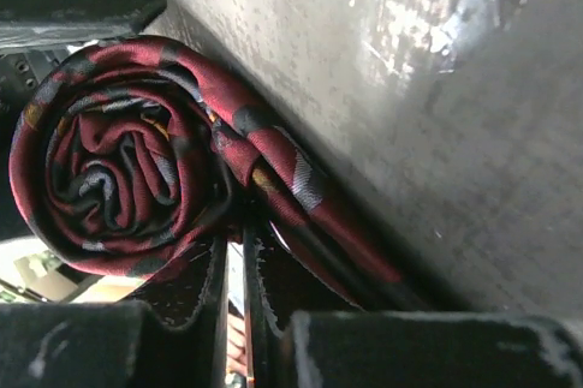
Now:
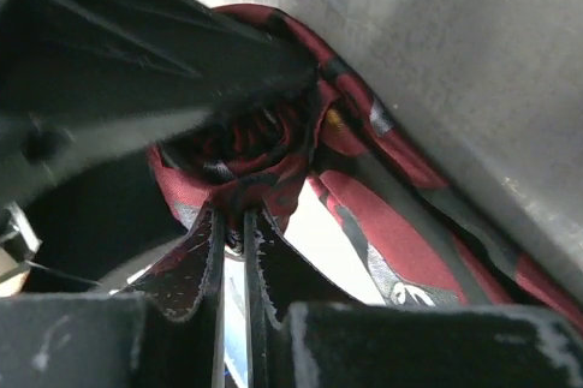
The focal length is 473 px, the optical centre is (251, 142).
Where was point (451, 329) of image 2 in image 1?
on the gripper
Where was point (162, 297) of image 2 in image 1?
on the gripper
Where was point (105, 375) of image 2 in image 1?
on the gripper
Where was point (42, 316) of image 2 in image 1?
on the gripper
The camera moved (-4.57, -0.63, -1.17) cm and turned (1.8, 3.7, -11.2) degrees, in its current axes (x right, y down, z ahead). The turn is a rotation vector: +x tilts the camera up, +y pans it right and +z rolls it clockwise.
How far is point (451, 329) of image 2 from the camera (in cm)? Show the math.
In image 1: it moves with the camera, so can't triangulate
Estimated depth ≈ 3.3 cm
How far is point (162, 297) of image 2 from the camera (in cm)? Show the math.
In image 1: it moves with the camera, so can't triangulate
Estimated depth ≈ 7.4 cm
